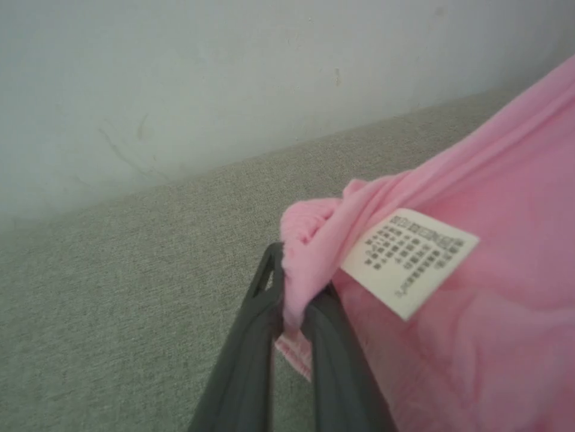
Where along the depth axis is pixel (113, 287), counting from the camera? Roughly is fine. 7 inches
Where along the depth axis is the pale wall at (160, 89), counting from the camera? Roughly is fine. 12 inches
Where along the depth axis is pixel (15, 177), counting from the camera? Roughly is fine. 13 inches
